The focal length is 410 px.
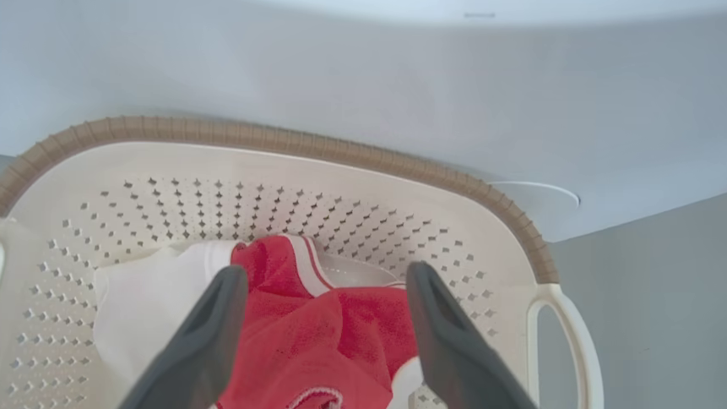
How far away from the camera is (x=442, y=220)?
0.826ft

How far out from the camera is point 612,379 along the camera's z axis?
1.455 ft

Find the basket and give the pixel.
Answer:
(259, 136)

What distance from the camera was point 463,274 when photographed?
0.817 feet

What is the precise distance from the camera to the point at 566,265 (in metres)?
0.469
